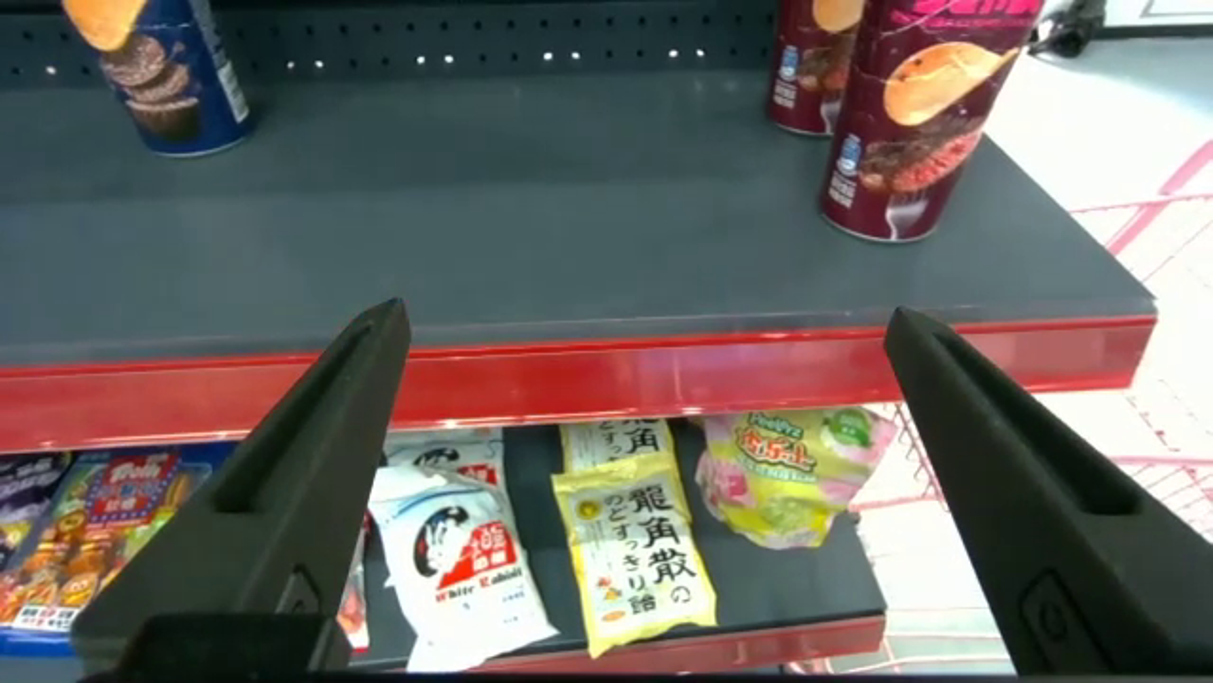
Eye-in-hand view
In the camera image, which way does the gripper travel when it goes straight from the green packet near column 796, row 465 over to the white packet near column 455, row 568: right or left?
left
Along the image's horizontal, which way should someone push the white packet near column 455, row 568 to move it toward the green packet near column 796, row 465, left or right?
right
